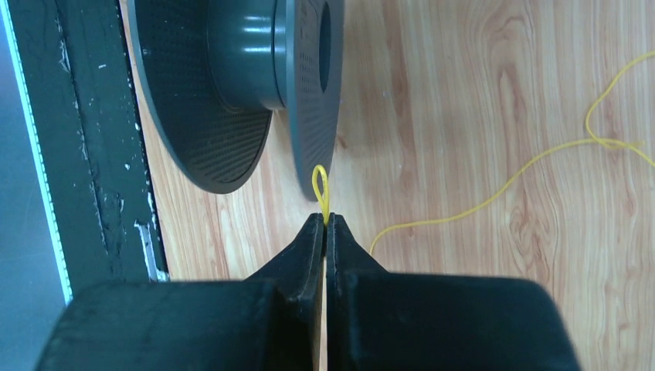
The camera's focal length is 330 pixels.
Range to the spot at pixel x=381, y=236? 12.8 inches
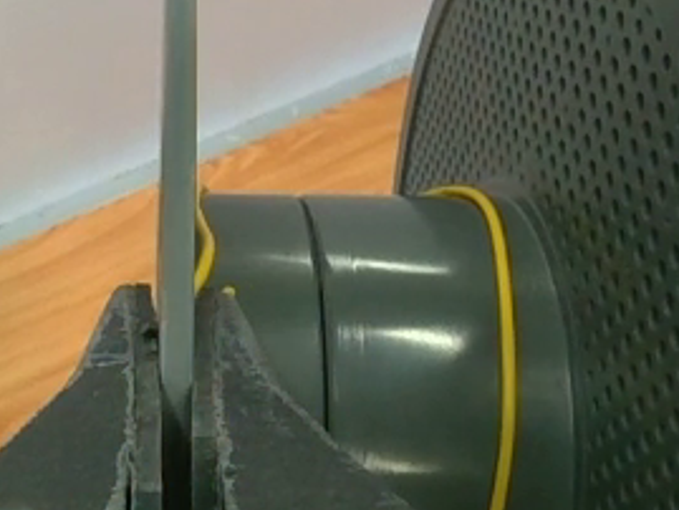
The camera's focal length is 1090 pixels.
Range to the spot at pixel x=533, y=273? 6.9 inches
